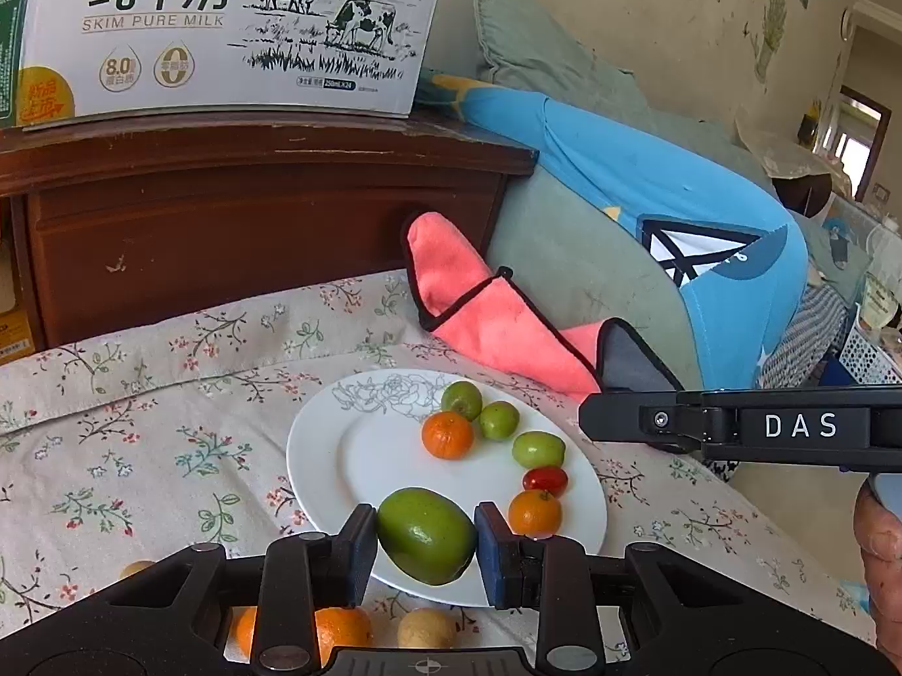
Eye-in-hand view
Q1. Imagine walking toward the camera from a point far beyond both objects along its line of sight. Which would you reach first, the green fruit at (427, 534) or the orange at (445, 430)?
A1. The orange

Q2. To crop the orange at (445, 430) out of the photo while keeping the green fruit at (427, 534), which edge should you trim from: bottom or top?
A2. Top

